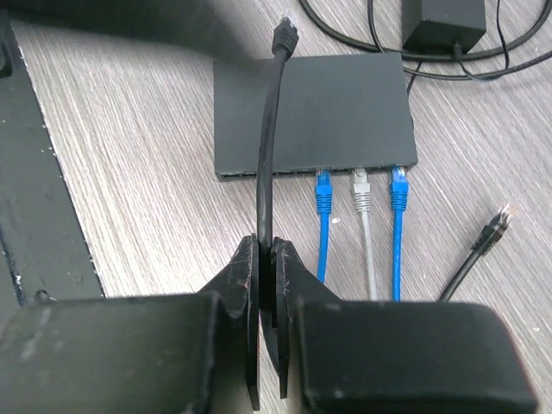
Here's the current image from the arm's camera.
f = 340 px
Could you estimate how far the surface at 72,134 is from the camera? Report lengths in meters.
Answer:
0.293 m
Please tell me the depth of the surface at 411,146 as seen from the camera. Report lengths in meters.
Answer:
0.262 m
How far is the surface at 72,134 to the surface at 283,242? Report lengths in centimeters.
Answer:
25.5 cm
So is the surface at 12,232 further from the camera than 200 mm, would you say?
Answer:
yes
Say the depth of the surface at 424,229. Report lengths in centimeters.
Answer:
27.2 cm
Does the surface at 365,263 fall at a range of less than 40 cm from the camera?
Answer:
yes
